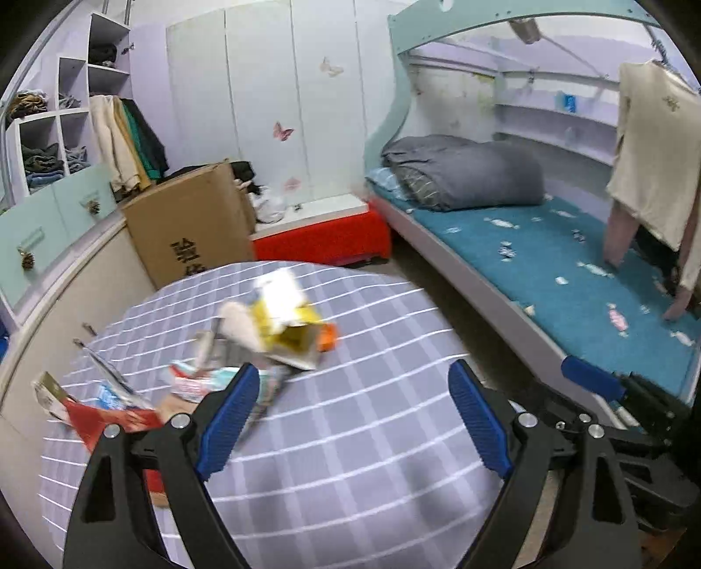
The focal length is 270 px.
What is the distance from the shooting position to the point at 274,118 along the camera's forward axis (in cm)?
130.5

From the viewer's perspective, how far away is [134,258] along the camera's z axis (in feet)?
2.737

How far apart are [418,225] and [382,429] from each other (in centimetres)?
112.7

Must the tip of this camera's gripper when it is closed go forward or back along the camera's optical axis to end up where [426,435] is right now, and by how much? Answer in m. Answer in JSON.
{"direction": "forward", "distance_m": 0.049}

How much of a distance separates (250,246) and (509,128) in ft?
6.705

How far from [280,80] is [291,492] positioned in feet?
5.782

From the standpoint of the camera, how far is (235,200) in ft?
3.422

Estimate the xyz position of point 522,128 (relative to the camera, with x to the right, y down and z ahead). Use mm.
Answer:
(1259, -1214, 1423)

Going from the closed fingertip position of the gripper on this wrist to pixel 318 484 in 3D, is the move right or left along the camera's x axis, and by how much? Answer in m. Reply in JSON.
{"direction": "left", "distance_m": 0.024}

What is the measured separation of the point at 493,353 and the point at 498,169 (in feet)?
3.026

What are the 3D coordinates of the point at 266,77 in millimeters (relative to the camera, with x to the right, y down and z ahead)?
(-504, -1251, 1134)

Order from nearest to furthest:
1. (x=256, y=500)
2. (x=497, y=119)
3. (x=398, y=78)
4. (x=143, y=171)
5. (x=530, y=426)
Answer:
(x=530, y=426), (x=256, y=500), (x=143, y=171), (x=398, y=78), (x=497, y=119)

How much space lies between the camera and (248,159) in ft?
4.582

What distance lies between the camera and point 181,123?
3.645 feet

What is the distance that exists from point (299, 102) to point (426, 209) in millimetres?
990

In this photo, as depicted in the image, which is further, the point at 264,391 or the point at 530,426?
the point at 264,391

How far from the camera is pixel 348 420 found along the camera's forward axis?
199 mm

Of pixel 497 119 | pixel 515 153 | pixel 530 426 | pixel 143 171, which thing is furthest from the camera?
pixel 497 119

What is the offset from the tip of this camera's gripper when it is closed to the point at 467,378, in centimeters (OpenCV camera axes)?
(4.5, -0.1, -3.5)

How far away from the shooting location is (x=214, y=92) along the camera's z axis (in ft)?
3.560

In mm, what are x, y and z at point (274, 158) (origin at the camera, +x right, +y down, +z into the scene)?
(-479, -817, 1448)

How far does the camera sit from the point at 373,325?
28.0 cm

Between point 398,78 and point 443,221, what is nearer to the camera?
point 443,221

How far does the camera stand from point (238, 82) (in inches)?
43.34

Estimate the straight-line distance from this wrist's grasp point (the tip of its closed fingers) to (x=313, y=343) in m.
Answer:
0.108

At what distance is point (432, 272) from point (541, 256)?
76.5cm

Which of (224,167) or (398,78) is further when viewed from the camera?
(398,78)
